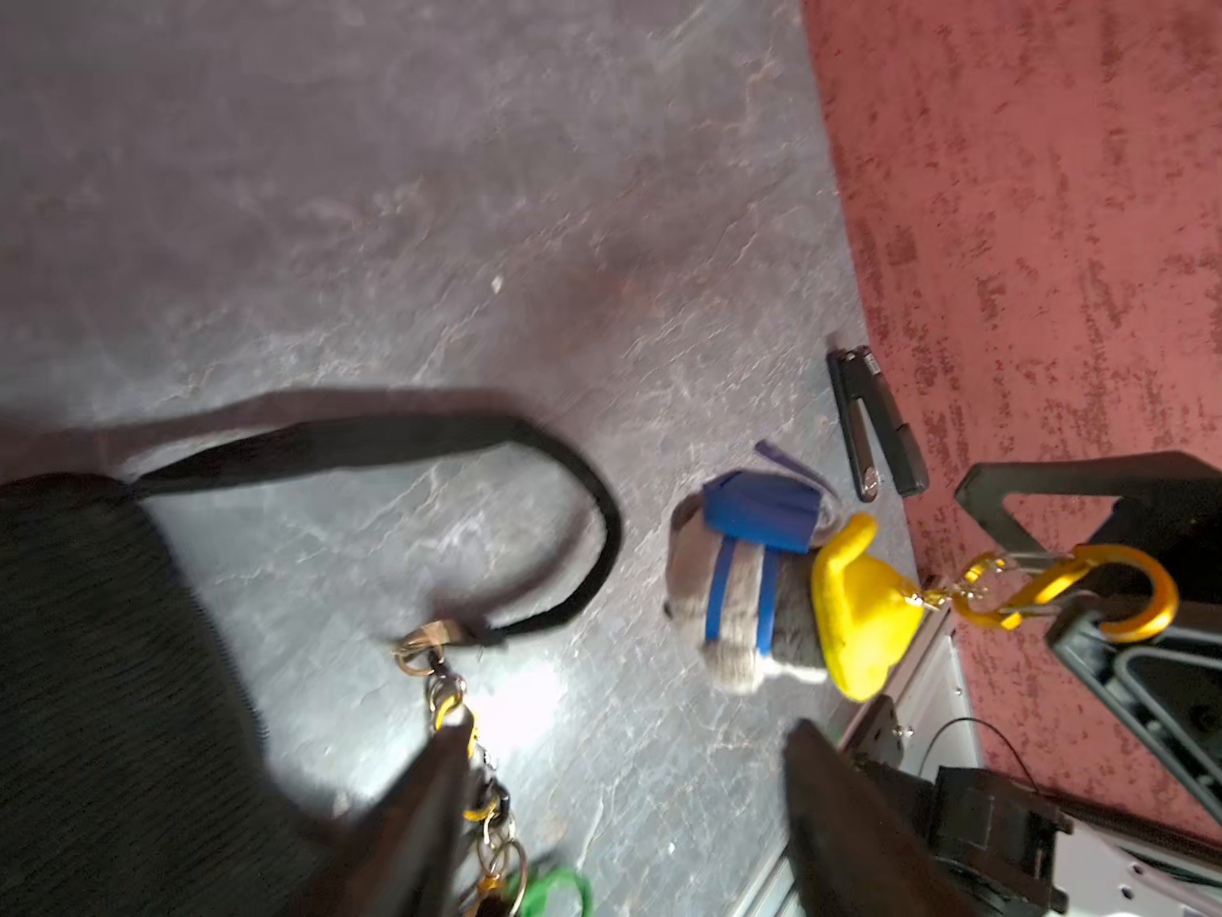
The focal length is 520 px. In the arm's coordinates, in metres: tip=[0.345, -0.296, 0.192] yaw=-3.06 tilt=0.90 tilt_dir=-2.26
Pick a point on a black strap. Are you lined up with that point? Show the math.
Black strap: pixel (311, 447)
Where the gripper would land if lowered vertically: (360, 619)
Error right in the image ≈ -0.023 m
Error up in the image ≈ 0.069 m
Image right, in the arm's axes = (cos(yaw), sin(yaw)) = (cos(-3.06), sin(-3.06)) = (-0.997, -0.082)
Image up, in the arm's axes = (-sin(yaw), cos(yaw)) = (0.082, -0.997)
Move = error right × image right + error up × image up = -0.023 × (-0.997, -0.082) + 0.069 × (0.082, -0.997) = (0.029, -0.067) m
Target = tip + move = (0.345, -0.296) + (0.029, -0.067) = (0.374, -0.363) m
Distance to move = √(0.029² + (-0.067)²) = 0.073 m
Lined up (within 0.02 m)? 0.073 ≥ 0.02, so no
